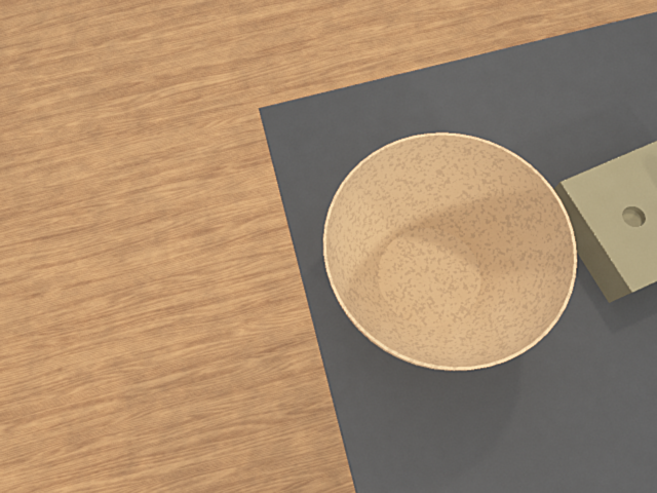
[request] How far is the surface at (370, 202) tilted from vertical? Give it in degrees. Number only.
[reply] 27
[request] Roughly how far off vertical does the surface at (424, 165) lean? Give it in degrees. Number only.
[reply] 20
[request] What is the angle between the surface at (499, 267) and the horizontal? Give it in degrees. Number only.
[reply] 52
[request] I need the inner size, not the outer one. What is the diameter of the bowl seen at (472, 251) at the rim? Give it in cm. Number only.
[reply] 21
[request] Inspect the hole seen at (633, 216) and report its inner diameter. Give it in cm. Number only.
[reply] 2
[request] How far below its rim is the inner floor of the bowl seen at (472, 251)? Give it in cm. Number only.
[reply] 11
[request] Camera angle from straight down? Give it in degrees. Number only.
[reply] 19
